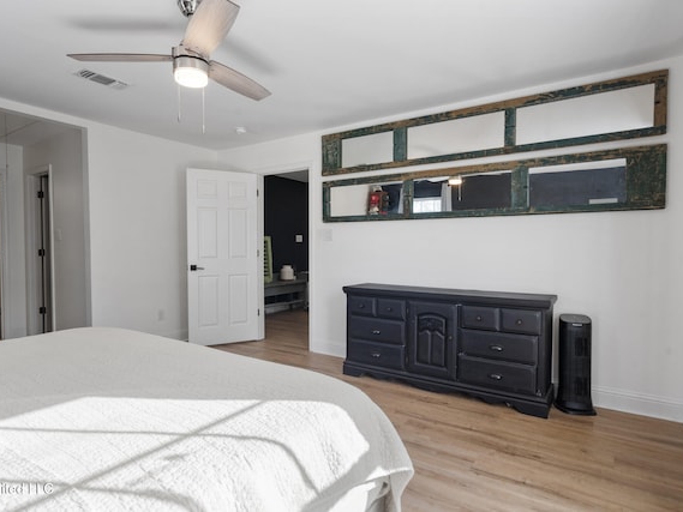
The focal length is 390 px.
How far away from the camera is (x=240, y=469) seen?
0.85m

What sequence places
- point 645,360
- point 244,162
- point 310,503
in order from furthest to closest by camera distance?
point 244,162, point 645,360, point 310,503

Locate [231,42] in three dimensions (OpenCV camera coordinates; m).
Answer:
(-0.68, -1.30, 2.35)

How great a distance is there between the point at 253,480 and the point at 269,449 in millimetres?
94

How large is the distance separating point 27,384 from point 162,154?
3707mm

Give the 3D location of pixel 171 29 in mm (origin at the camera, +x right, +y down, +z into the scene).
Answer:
(-983, -1306, 2205)

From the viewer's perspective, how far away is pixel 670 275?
8.65ft

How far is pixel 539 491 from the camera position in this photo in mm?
1861

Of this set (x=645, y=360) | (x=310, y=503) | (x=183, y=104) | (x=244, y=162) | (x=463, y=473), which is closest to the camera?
(x=310, y=503)

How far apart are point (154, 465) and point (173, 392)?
0.40 meters

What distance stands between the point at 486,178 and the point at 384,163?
97 cm

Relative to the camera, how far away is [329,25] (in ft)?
7.20

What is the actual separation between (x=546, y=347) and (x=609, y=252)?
826 mm

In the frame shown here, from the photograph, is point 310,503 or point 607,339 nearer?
point 310,503

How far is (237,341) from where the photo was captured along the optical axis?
15.2 feet

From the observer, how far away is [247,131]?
4.13 meters

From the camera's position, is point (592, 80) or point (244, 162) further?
point (244, 162)

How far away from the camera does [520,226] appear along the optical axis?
10.3 ft

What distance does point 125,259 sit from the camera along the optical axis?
4.08m

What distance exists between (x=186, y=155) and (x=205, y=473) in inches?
178

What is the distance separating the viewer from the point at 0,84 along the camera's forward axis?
2877 millimetres

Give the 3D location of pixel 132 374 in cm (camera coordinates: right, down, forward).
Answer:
(-74, 42, 136)

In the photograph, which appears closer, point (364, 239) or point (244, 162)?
point (364, 239)
